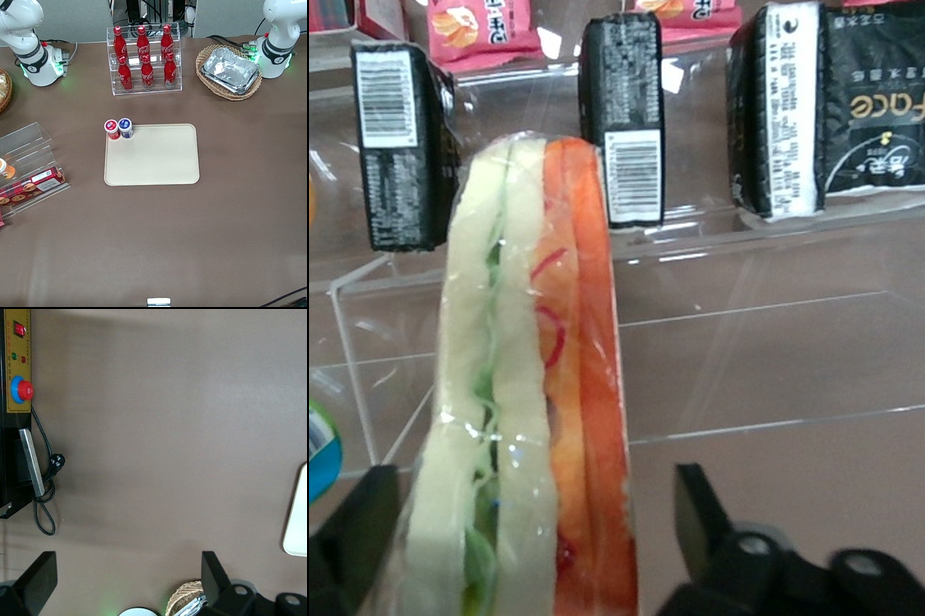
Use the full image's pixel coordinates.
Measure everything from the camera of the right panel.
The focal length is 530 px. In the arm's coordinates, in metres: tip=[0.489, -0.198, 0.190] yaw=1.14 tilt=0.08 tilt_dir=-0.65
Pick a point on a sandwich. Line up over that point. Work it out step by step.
Sandwich: pixel (527, 390)
Going straight down, the gripper lands at: (540, 474)
Gap right in the image ~ -0.001 m
Gap up in the image ~ 0.034 m
Image right, in the arm's axes = (cos(yaw), sin(yaw)) = (cos(1.14), sin(1.14)) = (0.418, 0.909)
Image up, in the arm's axes = (-sin(yaw), cos(yaw)) = (-0.909, 0.418)
Move = gap right * image right + gap up * image up = -0.001 * (0.418, 0.909) + 0.034 * (-0.909, 0.418) = (-0.031, 0.013) m
New position = tip + move = (0.489, -0.198) + (-0.031, 0.013) = (0.458, -0.185) m
Distance to move = sqrt((-0.031)**2 + 0.013**2) = 0.034 m
Already lined up (within 0.02 m)? 0.034 >= 0.02, so no
